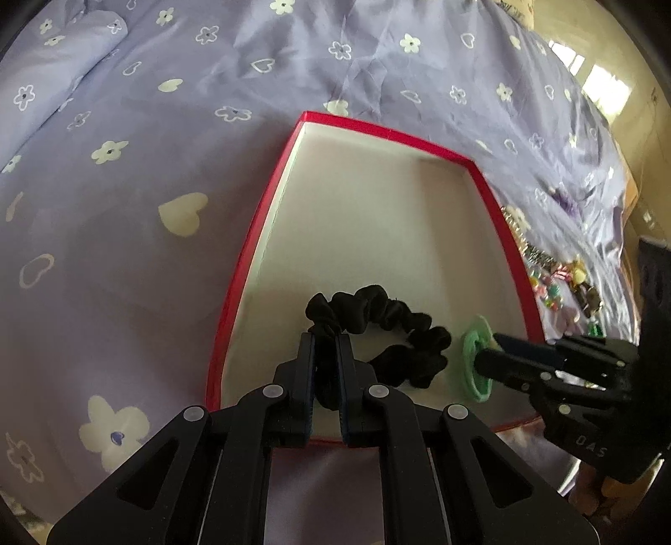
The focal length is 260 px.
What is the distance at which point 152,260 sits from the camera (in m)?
0.137

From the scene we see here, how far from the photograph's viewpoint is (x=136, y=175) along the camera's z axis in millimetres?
167

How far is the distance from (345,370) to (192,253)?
118 millimetres

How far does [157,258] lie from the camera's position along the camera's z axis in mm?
139

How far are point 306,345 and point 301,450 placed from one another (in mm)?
50

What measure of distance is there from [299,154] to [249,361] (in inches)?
7.46

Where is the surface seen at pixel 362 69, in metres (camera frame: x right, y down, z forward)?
(0.066, -0.348, 0.331)

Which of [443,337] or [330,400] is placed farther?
[443,337]

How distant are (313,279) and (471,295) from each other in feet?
0.395

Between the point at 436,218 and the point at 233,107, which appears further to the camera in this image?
the point at 233,107

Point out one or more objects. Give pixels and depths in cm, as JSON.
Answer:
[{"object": "black scrunchie", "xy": [390, 322], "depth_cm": 13.9}]

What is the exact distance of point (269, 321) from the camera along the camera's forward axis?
0.139m

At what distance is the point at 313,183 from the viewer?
20.4cm

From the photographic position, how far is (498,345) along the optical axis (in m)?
0.135

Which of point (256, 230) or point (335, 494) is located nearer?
point (335, 494)

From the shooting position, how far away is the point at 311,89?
302mm

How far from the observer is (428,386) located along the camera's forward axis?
127mm

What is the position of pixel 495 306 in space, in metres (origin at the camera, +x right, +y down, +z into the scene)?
(0.136, 0.025, 0.172)
